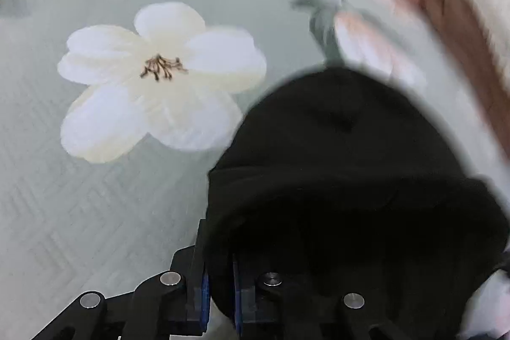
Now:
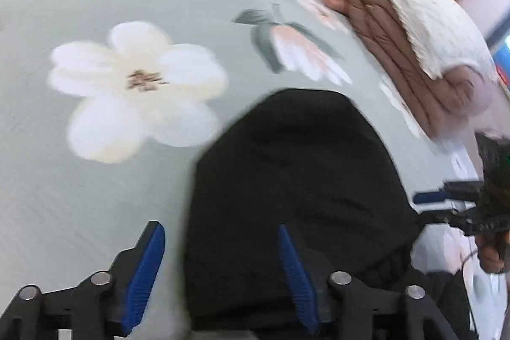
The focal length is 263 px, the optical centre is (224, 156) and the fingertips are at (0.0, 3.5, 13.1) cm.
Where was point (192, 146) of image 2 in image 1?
[198, 149]
